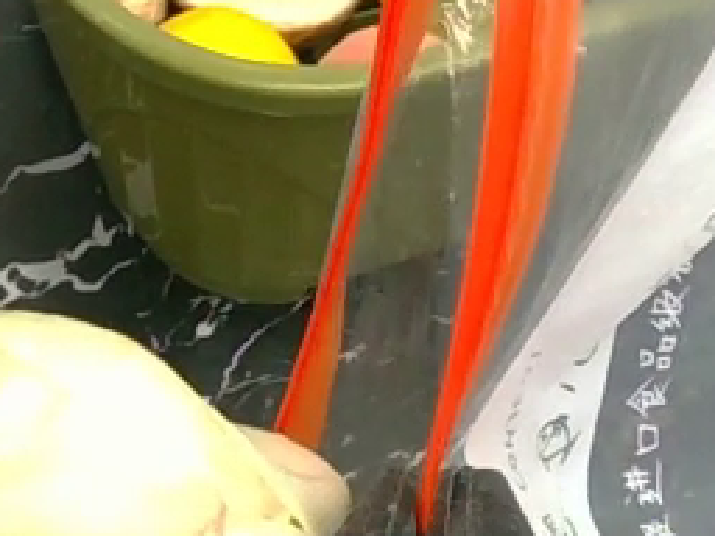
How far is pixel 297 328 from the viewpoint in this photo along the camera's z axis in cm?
47.2

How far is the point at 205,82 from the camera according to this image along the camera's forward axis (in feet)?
1.051

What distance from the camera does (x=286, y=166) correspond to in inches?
14.36

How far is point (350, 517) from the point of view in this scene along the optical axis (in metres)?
0.126

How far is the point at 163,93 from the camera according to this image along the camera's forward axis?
0.342 m
